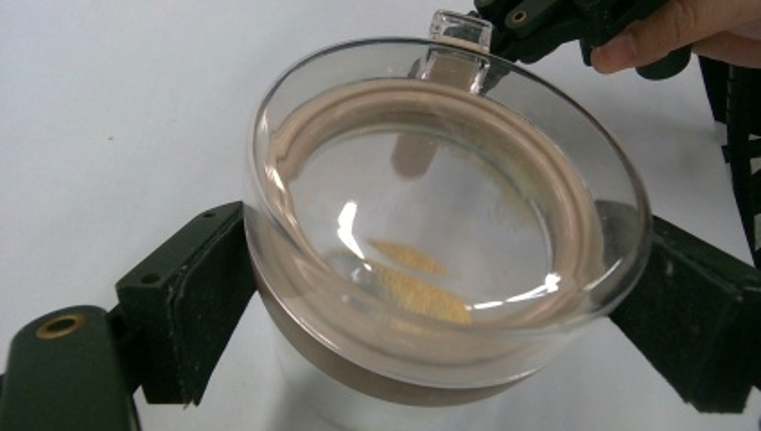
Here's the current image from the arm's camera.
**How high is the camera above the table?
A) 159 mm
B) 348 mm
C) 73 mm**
A

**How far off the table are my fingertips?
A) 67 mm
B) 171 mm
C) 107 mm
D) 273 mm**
A

